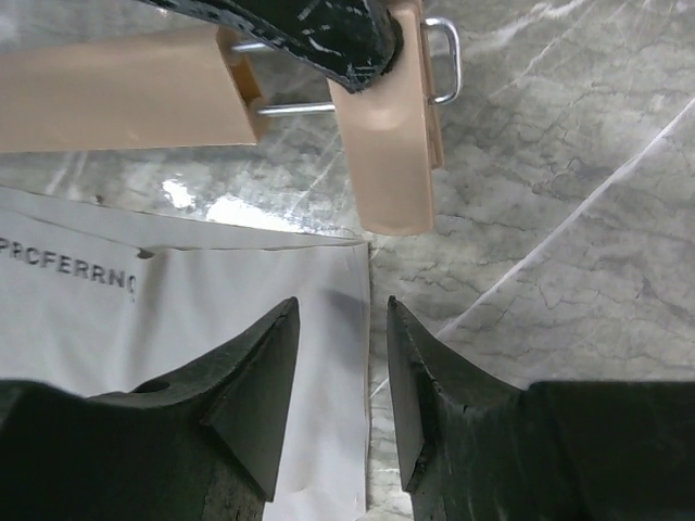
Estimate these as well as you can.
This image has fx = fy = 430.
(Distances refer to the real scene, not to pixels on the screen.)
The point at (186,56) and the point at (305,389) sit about 134mm from each other.
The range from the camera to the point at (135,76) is 104mm.
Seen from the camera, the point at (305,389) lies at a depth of 182mm.
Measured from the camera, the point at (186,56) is 97mm away.
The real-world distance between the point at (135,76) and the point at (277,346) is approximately 77mm.
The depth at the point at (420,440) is 72mm.
